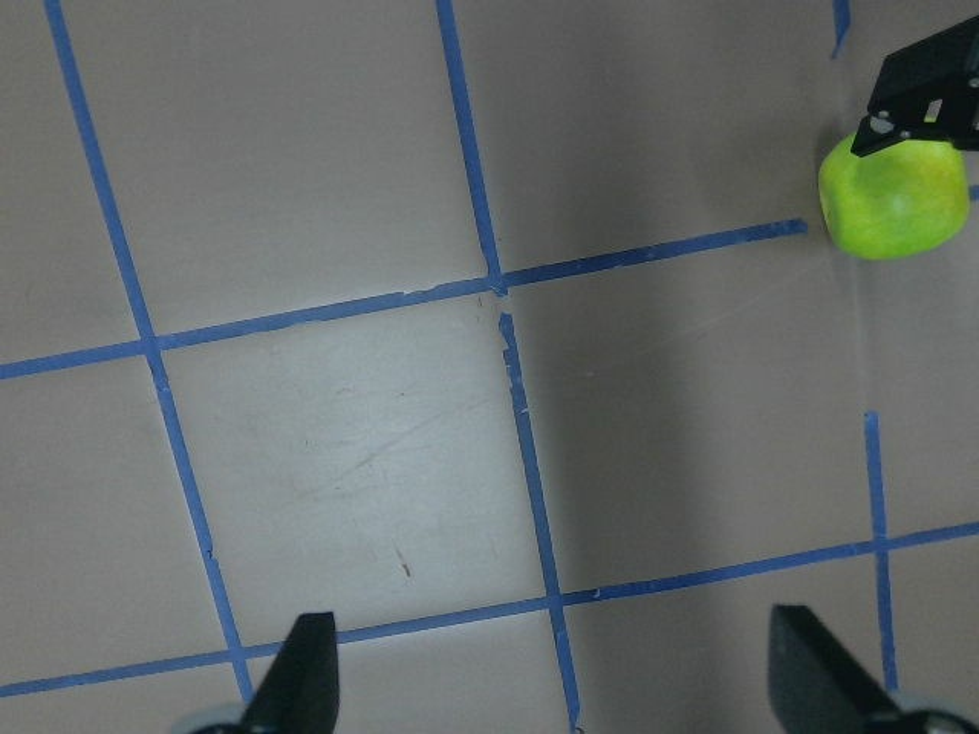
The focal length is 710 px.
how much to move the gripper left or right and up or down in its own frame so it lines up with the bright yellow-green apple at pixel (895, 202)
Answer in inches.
Right 8.5 in and up 5.0 in
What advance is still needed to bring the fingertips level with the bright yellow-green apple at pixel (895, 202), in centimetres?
25.3 cm
